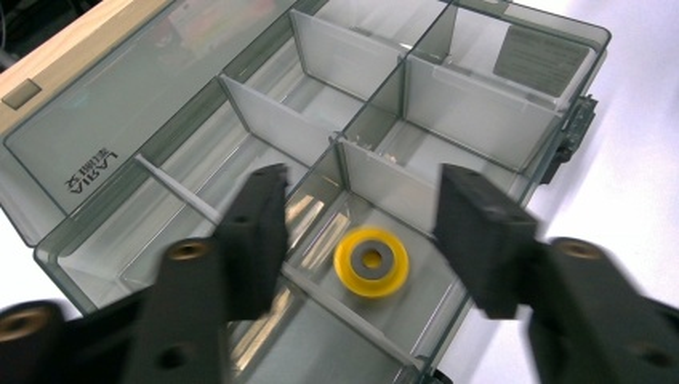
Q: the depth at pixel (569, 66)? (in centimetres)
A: About 15 centimetres from the camera.
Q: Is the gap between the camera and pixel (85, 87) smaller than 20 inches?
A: Yes
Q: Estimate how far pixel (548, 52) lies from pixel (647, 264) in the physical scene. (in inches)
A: Estimated: 4 inches.
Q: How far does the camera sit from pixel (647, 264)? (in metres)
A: Maybe 0.13 metres.
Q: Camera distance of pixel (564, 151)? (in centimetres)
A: 13 centimetres, roughly.
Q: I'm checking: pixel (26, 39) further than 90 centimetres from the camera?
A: Yes
